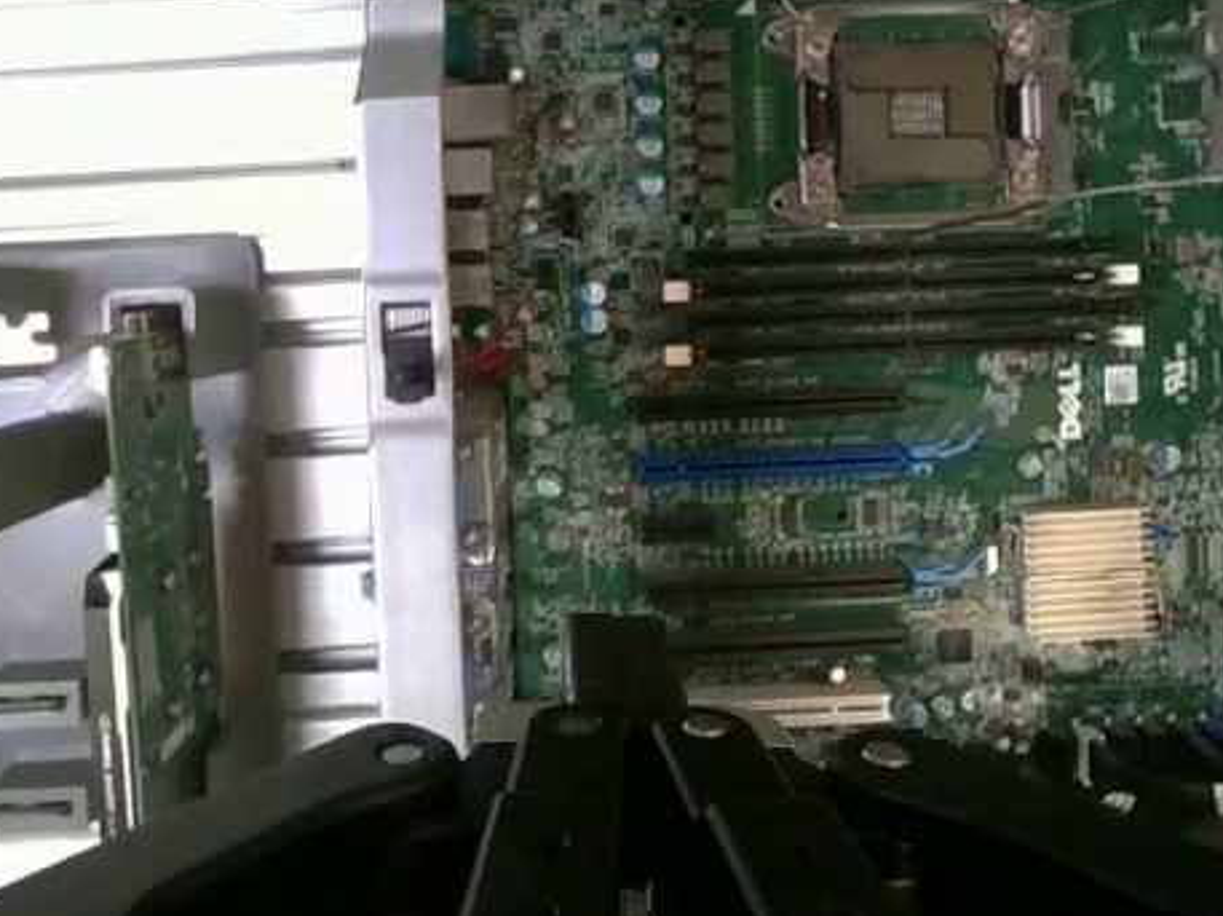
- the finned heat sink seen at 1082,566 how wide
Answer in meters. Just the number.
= 0.045
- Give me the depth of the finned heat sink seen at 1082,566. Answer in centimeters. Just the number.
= 35.0
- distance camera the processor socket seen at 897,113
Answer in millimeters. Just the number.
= 356
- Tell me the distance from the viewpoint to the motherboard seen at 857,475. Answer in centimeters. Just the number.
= 36.0
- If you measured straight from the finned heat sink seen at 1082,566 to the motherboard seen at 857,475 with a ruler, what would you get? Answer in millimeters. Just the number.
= 79
